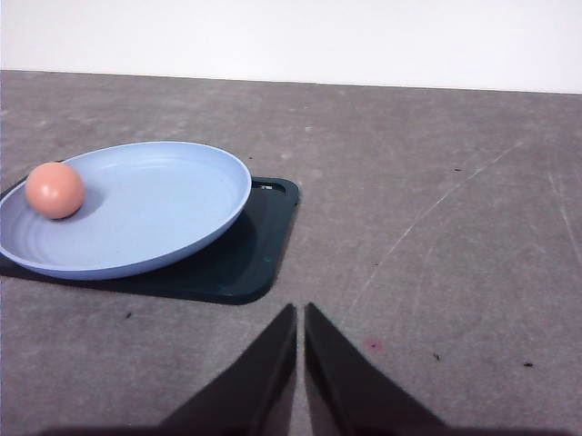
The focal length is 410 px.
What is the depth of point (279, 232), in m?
0.336
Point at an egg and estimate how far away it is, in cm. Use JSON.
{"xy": [53, 185], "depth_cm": 32.9}
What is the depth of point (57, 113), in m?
0.574
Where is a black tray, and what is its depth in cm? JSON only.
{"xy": [233, 272], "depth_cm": 30.0}
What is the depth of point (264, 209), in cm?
37.0
